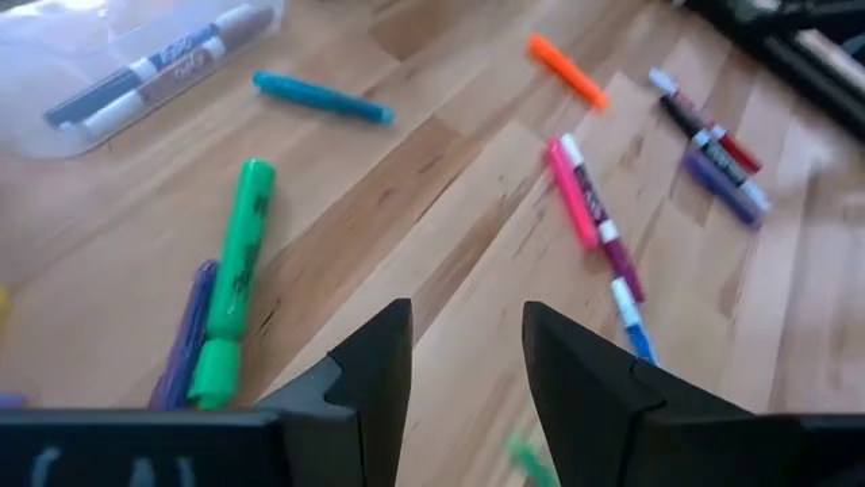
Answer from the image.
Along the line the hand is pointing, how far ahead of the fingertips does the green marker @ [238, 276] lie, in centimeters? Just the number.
9
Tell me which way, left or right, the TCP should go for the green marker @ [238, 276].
left
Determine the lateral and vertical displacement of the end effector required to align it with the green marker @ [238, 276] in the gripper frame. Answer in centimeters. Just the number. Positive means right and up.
(-10, -3)
